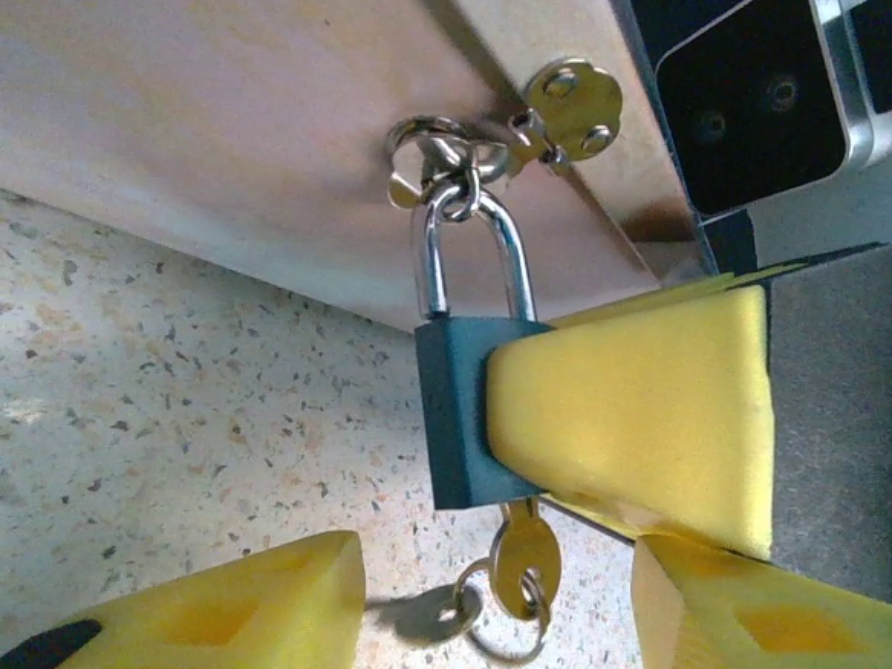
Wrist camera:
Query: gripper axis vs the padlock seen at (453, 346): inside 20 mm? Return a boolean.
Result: False
